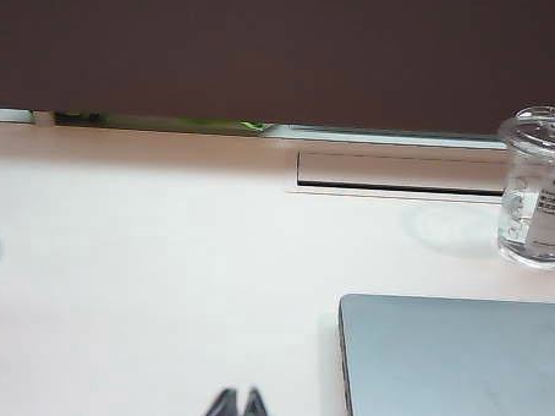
Were the laptop dragged directly away from the gripper, would it drift right or left in this view?
[A] right
[B] left
Answer: A
Panning which way, right or left, would carry the laptop out of view before it ever reaches the centre?
[A] left
[B] right
Answer: A
